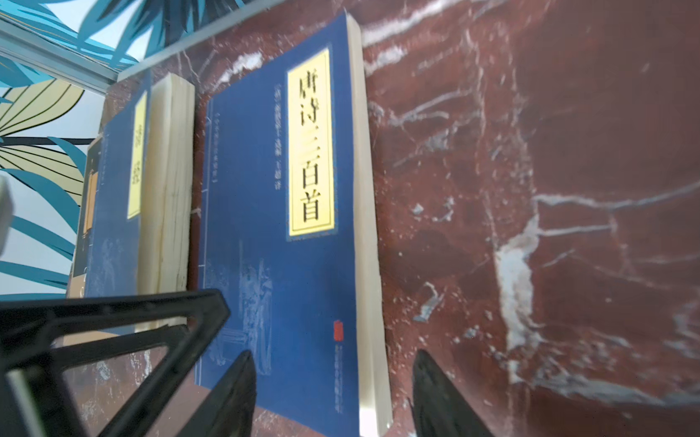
How far does the camera sit from the spot at pixel (248, 268)?
16.5 cm.
Which one is more distant from the lens: the spot at pixel (180, 312) or the spot at pixel (126, 69)?
The spot at pixel (126, 69).
Compare the spot at pixel (600, 72) with the spot at pixel (305, 96): which one is closer to the camera?
The spot at pixel (600, 72).
dist the spot at pixel (248, 268) to the spot at pixel (537, 45)?
17.0 cm.
The spot at pixel (537, 45) — depth?
11.3 cm.
